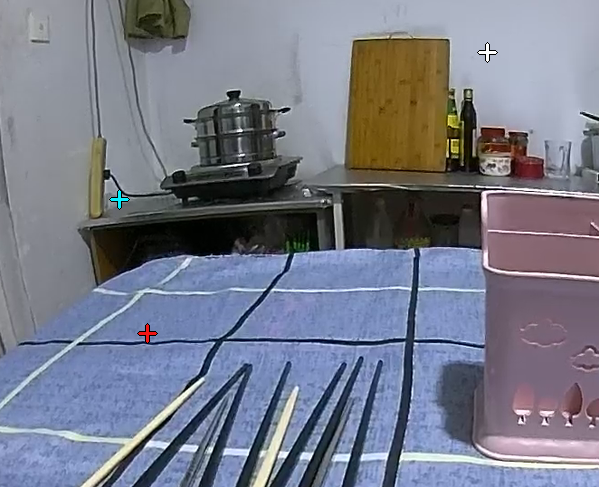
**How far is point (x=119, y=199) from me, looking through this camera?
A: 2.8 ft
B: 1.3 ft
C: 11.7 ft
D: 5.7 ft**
D

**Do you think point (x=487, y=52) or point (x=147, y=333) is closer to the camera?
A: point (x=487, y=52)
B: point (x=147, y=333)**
B

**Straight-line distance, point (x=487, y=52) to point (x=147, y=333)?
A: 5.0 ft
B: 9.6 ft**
A

